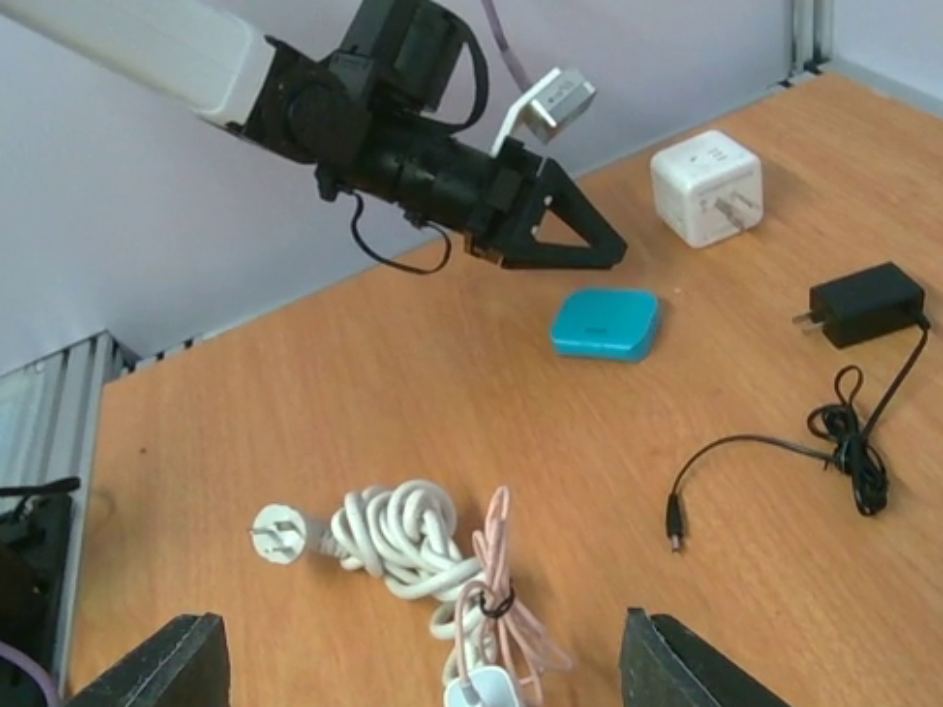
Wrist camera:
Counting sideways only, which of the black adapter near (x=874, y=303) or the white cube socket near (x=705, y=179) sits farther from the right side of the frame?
The white cube socket

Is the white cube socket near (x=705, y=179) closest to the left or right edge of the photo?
Right

